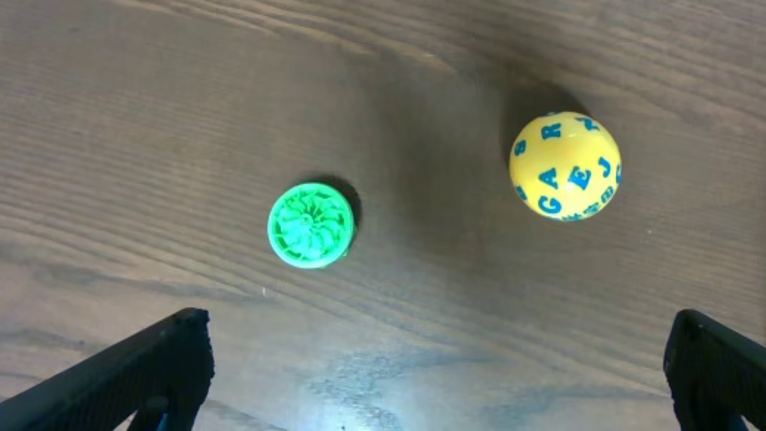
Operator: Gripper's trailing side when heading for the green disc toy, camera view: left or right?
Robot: right
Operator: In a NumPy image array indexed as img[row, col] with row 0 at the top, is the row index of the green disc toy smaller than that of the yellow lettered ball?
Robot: no
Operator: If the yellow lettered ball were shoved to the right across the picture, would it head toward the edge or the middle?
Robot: the edge
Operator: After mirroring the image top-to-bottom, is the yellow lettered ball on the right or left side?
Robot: right
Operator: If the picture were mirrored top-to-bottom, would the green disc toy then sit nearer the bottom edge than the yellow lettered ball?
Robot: no
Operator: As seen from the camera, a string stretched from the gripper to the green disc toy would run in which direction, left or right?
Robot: left
